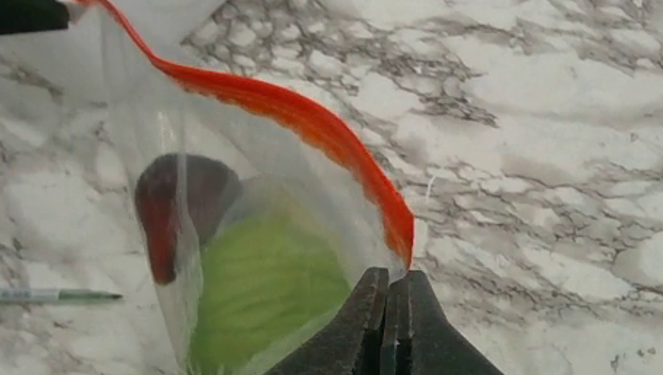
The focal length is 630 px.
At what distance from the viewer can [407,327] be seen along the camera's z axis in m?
0.103

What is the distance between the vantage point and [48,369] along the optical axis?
0.455 m

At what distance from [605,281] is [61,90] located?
49.6cm

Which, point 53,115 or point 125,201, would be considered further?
point 53,115

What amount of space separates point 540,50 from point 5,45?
0.510 metres

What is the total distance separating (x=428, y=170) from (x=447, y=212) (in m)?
0.041

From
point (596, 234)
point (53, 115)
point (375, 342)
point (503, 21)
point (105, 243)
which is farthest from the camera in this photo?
point (53, 115)

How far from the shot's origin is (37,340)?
1.542 ft

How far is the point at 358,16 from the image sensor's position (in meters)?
0.586

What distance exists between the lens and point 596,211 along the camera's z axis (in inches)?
16.71

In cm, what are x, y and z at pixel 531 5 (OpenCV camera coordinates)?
(17.9, -16.4, 54.8)

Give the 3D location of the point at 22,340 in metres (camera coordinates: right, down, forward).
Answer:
(-0.214, 0.108, 0.473)

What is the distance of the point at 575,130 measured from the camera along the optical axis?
466 mm

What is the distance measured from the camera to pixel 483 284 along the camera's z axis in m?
0.415

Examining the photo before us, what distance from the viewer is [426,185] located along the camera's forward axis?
1.538 feet

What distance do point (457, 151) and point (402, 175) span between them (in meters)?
0.046

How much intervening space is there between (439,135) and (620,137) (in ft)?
0.453

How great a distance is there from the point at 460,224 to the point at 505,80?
0.461ft

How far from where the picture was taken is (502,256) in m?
0.423

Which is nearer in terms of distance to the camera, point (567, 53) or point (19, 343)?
point (19, 343)

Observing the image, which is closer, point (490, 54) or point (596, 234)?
point (596, 234)

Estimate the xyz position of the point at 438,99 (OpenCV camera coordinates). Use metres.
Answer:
(0.089, -0.072, 0.512)

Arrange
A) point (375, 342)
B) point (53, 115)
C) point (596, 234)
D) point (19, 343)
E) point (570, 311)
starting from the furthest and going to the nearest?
1. point (53, 115)
2. point (19, 343)
3. point (596, 234)
4. point (570, 311)
5. point (375, 342)
